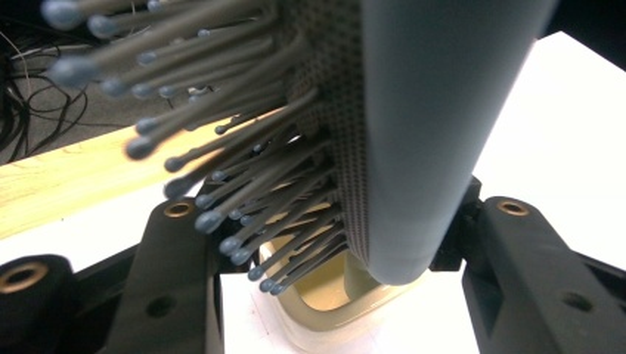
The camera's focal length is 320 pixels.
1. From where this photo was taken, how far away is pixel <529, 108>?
34.6 centimeters
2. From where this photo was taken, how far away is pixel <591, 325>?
4.9 centimeters
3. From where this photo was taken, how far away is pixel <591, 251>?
25.6 centimeters
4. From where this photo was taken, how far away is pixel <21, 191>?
28.6 centimeters
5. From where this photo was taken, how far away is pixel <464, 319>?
22.3 centimeters
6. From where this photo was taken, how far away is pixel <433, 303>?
22.9 centimeters
